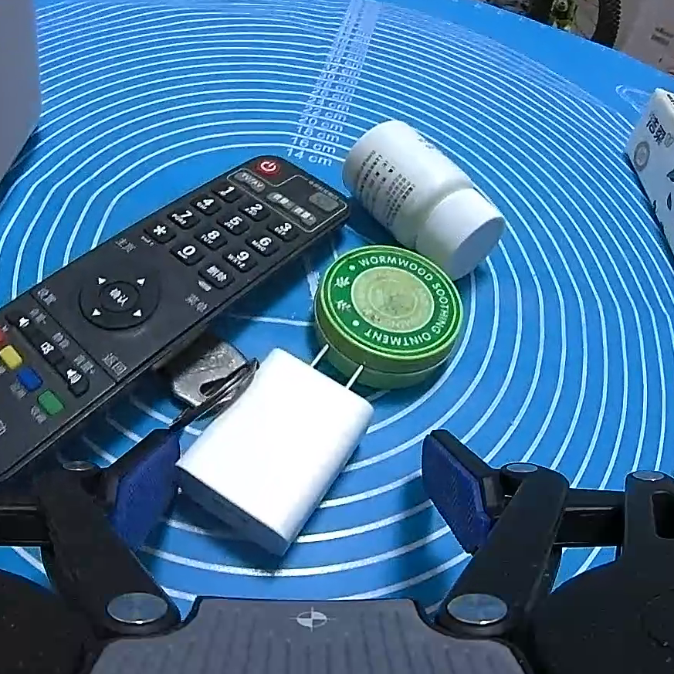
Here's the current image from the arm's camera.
<question>hey which is further back, the blue mat at (585, 384) or the white charger at (276, 454)
Reply in plain English.</question>
<answer>The farther one is the blue mat.</answer>
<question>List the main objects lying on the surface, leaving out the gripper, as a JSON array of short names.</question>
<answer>["black remote control", "white pill bottle", "green ointment tin", "white plug-in charger", "metal key-like object", "white box with dark print at the right edge", "pale object at the left edge"]</answer>
<question>How much length does the white charger at (276, 454) have, in m? Roughly is fine. Reply in plain English.</question>
<answer>I'd put the white charger at (276, 454) at 0.05 m.</answer>
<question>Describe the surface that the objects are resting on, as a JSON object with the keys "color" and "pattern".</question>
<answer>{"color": "blue", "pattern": "white concentric circles with measurement markings"}</answer>
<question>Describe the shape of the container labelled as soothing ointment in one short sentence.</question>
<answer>It is a short, round disc-like cylinder.</answer>
